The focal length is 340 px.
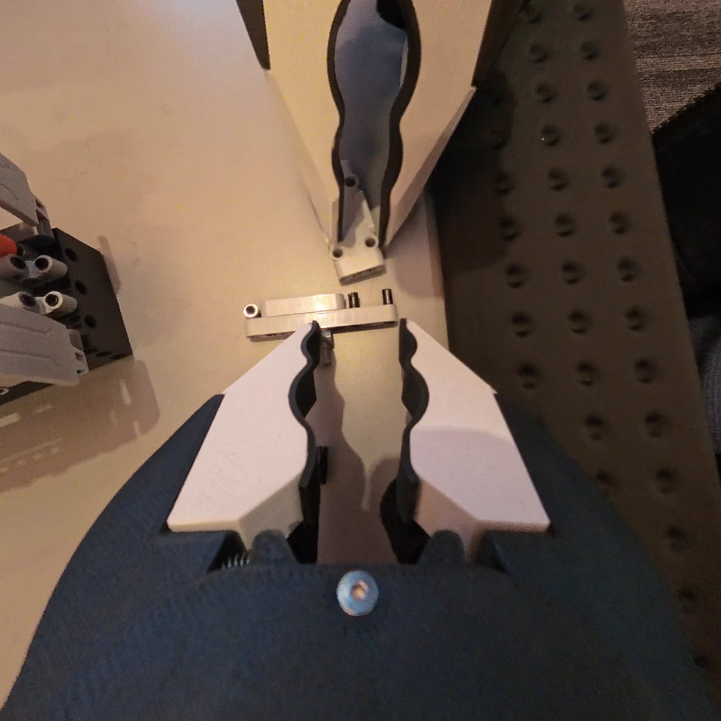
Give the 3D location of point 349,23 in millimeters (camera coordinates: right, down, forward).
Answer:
(-6, -184, 182)

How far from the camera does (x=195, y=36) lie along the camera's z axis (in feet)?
0.601

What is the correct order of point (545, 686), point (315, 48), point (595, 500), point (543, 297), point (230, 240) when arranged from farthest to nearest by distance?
point (230, 240)
point (543, 297)
point (315, 48)
point (595, 500)
point (545, 686)

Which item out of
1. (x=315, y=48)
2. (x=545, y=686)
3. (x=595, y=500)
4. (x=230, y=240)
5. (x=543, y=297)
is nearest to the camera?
(x=545, y=686)

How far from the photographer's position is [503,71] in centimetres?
15.4

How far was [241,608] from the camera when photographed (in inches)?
1.87

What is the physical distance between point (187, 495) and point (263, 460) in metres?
0.016

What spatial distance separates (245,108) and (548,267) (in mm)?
173

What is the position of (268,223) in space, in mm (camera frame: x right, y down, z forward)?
(-46, -69, 169)

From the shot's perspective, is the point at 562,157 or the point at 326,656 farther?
the point at 562,157

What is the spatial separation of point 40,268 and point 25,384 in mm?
51

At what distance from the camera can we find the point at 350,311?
6.09 inches

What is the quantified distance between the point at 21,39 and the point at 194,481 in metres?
0.278

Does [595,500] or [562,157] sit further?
[562,157]

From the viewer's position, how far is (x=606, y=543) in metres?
0.059

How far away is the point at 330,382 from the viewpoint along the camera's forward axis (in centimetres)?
15.8

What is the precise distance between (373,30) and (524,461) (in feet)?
0.754

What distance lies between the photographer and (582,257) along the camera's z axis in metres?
0.143

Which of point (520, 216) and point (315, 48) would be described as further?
point (520, 216)

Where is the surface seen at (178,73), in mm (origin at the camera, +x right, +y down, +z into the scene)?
(-98, -154, 180)

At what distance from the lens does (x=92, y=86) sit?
0.592 feet

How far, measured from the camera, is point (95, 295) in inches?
5.96

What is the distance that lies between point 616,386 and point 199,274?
0.633ft
